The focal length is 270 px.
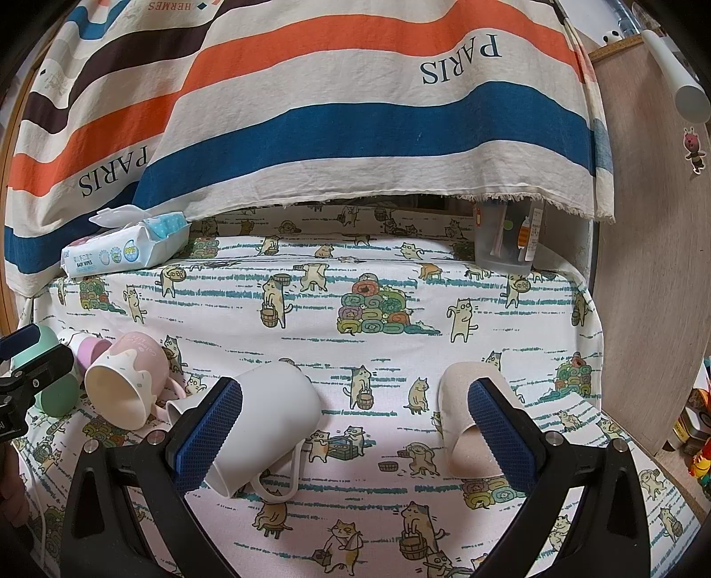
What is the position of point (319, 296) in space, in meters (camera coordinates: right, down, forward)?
(-0.036, -0.003, 0.270)

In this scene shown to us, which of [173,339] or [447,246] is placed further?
[447,246]

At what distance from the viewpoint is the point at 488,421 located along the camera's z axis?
0.287 ft

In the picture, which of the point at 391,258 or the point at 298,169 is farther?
the point at 391,258

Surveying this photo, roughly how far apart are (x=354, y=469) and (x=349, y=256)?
234mm

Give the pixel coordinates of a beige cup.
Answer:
[467, 422]

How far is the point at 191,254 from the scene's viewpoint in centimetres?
34.6

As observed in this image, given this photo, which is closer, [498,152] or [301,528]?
[301,528]

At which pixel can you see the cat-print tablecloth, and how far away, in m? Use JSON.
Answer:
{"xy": [400, 276], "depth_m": 0.270}

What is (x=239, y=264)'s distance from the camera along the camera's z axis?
0.278 m

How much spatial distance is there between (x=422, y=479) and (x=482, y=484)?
0.178 feet

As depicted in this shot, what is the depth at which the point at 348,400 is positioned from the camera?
0.294 metres

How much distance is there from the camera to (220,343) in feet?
0.924

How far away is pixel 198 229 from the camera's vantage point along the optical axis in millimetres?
389

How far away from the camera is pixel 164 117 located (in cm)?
27.3

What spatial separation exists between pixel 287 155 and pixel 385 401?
0.976ft

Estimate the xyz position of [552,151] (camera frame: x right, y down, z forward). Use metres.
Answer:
(0.184, -0.139, 0.177)

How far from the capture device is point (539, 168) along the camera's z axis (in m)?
0.183
